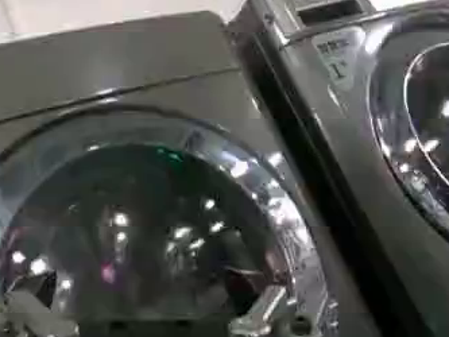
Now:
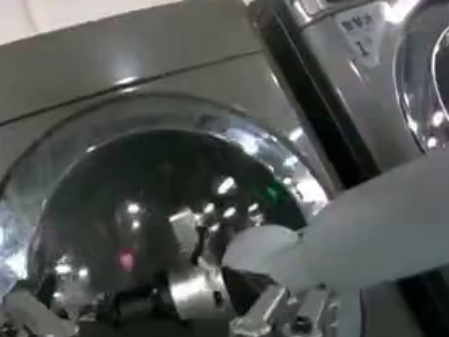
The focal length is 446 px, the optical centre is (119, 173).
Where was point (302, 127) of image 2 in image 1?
[279, 148]
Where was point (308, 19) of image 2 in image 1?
[285, 40]
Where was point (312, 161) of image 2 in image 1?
[288, 182]
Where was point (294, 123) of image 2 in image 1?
[271, 143]
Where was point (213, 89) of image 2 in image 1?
[191, 104]
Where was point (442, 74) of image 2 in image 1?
[414, 101]
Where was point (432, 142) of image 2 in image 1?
[404, 167]
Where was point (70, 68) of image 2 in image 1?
[47, 76]
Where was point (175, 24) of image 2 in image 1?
[155, 39]
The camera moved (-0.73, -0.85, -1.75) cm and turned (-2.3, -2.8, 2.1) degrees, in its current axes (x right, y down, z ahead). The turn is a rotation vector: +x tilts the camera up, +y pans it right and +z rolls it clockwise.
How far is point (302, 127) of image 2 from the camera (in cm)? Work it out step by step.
In image 1: (279, 148)
Lens distortion: small
Corrected for the turn = (279, 148) rotated by (2.3, 2.8, -2.1) degrees = (303, 123)
Parallax in y = 123 - 127 = -4 px, too small to triangulate
Depth ~ 80.0 cm
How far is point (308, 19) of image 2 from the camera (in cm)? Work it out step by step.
In image 1: (285, 40)
Lens distortion: small
Corrected for the turn = (285, 40) rotated by (2.3, 2.8, -2.1) degrees = (307, 11)
Parallax in y = 11 - 19 = -8 px, too small to triangulate
Depth ~ 88.9 cm
